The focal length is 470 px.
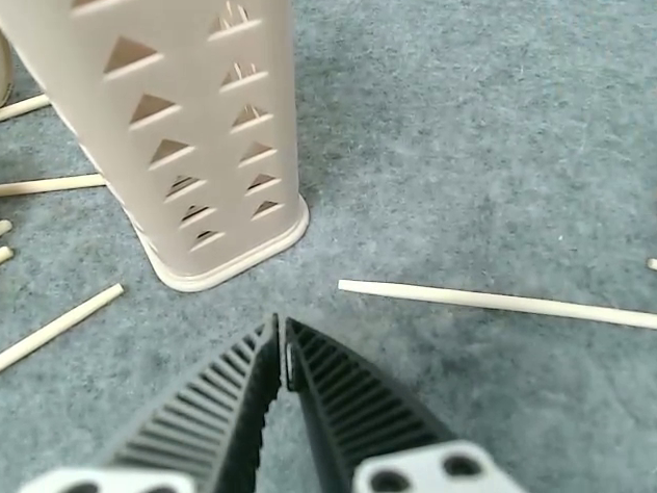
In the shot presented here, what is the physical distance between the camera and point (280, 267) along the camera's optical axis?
18.8 cm

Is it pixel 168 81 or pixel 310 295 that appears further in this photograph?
pixel 310 295

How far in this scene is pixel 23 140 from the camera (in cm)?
21.6

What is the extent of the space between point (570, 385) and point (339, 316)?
84mm

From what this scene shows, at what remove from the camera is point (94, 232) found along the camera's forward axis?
0.637 ft

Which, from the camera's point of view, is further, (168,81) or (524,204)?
(524,204)

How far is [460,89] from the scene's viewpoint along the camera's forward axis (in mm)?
226

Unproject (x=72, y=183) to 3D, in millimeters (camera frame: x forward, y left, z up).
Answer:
(206, 113, 28)

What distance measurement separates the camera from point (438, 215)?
19.8 centimetres

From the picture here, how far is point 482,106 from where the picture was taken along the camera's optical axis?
22.2 centimetres

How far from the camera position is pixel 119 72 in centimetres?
9.9

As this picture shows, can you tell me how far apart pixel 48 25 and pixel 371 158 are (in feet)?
0.47

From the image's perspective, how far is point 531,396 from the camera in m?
0.17

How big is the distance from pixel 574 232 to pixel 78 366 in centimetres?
19.8

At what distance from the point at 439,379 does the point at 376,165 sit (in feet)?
0.30

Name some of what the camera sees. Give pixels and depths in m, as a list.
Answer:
- chopstick (494, 303): 0.179 m

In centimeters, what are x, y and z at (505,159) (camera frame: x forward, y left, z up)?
(20.9, -7.8, 3.8)

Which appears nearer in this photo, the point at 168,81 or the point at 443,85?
the point at 168,81
